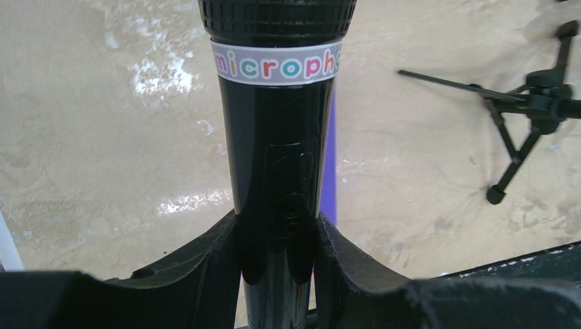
Determine whether the point at [516, 248] is positioned at a distance of less than 80 centimeters from the camera. Answer yes or no. Answer: yes
What distance separates the point at [411, 72] from the camera? Answer: approx. 27.1 centimeters
Camera distance of the point at [558, 92]? Answer: approx. 22.9 centimeters
Estimate the distance between the camera and the point at [163, 116]. Answer: approx. 23.7 centimeters
Work out how far the point at [81, 15] is from the camera's viewpoint. Answer: approx. 20.8 centimeters
is the point at [62, 186] further away than 50 centimeters from cam
Answer yes or no. Answer: no
Less than 40 centimeters from the camera: is that where the point at [49, 201] is? Answer yes or no. Answer: yes
Please estimate how far the point at [62, 186] lies from the point at [516, 248]. Answer: approx. 49.2 centimeters
